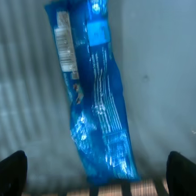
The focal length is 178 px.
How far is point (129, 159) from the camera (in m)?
0.181
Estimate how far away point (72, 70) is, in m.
0.159
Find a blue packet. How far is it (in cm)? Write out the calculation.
Pixel: (97, 103)
Edge pixels: (69, 102), (122, 92)
Apparent size = √((122 − 69)² + (102 − 92)²) = 54 px
Physical size ≈ 5.3 cm
Depth = focal length × physical size ÷ apparent size = 178 × 5.3 ÷ 54 = 17.5 cm
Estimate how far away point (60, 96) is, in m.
0.188
